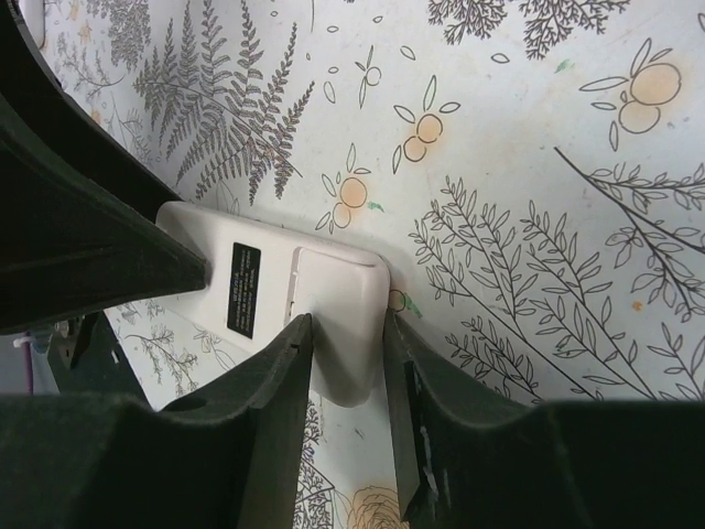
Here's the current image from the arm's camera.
how far is the hand from the black label at the finger tips
In cm, please.
=> I'd put it at 5.3 centimetres.
